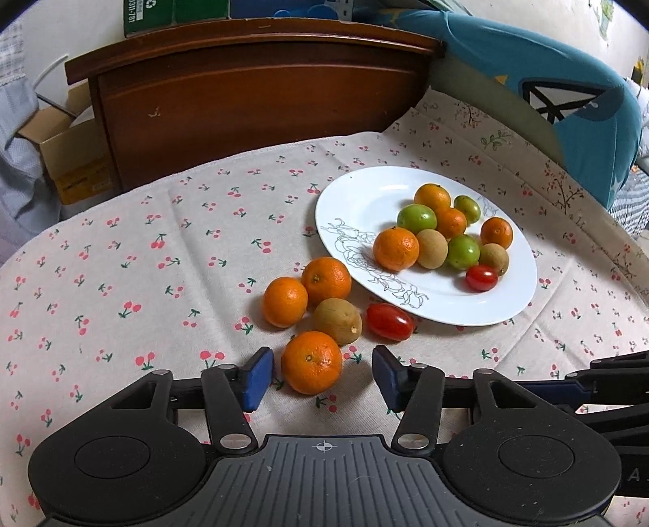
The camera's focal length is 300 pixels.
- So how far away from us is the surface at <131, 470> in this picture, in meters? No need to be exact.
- Approximately 0.04 m.
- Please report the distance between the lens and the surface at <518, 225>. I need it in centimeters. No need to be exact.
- Approximately 29 cm.
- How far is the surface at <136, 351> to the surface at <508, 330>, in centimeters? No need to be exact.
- Approximately 25 cm.
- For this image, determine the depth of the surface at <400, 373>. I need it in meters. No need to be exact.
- Approximately 0.11 m.
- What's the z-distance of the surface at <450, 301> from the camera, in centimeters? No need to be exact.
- Approximately 19 cm.
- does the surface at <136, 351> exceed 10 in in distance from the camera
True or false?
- False.
